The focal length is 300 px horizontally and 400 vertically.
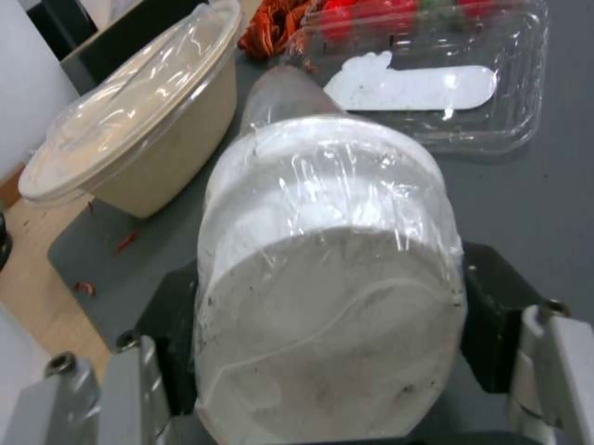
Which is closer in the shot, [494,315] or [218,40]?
[494,315]

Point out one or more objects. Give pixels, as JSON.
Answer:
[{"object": "cup", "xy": [327, 248]}]

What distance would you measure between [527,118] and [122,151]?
0.814ft

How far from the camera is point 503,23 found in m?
0.219

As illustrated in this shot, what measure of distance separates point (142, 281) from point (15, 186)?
33.9cm

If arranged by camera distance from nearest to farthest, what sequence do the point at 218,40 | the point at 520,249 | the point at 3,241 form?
the point at 520,249
the point at 218,40
the point at 3,241

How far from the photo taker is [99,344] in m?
0.207

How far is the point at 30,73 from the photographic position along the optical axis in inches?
16.03

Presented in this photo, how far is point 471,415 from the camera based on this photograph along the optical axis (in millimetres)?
116

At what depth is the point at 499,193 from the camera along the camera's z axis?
6.27 inches

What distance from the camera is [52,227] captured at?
328 millimetres

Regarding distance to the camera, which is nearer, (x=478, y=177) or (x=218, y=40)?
(x=478, y=177)

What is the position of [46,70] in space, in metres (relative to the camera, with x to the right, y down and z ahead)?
(-0.358, -0.168, 0.421)

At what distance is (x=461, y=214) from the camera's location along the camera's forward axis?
0.527ft

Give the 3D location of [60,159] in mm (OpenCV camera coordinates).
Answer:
(-177, -38, 221)

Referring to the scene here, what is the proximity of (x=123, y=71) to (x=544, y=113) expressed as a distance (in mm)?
346

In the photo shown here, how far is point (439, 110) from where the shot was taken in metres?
0.200

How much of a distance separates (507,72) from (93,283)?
33.1 cm
